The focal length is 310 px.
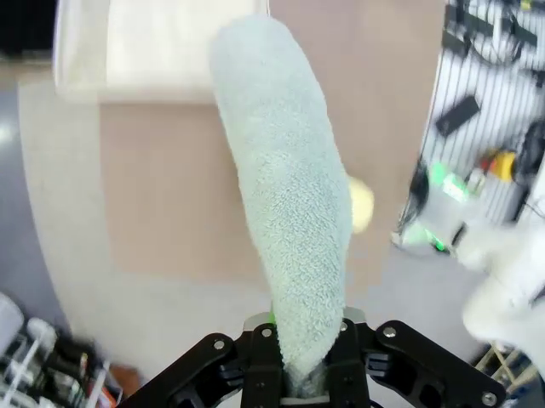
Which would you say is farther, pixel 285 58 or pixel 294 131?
pixel 285 58

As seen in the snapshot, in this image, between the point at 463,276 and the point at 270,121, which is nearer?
the point at 270,121

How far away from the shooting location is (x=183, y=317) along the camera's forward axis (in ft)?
6.202

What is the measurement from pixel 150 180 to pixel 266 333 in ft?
1.639

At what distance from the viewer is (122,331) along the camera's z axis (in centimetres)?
198.4

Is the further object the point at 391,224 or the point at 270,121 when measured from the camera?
the point at 391,224

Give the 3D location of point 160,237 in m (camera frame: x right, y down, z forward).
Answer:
(-0.226, 0.060, 0.601)

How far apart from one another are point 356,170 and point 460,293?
2008 millimetres

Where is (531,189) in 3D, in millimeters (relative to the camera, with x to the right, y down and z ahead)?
(756, -55, 665)

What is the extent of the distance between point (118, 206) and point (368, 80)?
52.2 centimetres

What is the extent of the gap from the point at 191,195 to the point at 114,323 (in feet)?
6.253

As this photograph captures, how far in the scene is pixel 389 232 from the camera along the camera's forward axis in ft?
1.998

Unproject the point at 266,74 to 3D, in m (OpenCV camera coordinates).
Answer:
(-0.003, -0.081, 0.175)

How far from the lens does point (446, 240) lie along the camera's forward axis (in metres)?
0.608

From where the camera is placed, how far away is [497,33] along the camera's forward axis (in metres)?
0.532

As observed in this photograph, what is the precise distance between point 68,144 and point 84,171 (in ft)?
0.572

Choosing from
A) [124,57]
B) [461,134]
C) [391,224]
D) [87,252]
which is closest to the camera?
[124,57]

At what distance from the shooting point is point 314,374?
0.093 m

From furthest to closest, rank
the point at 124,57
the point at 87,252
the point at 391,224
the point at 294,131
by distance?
the point at 87,252
the point at 391,224
the point at 124,57
the point at 294,131

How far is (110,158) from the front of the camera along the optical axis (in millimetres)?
521

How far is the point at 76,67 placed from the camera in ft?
1.176

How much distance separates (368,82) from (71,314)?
2.464 m

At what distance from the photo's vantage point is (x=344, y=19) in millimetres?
428
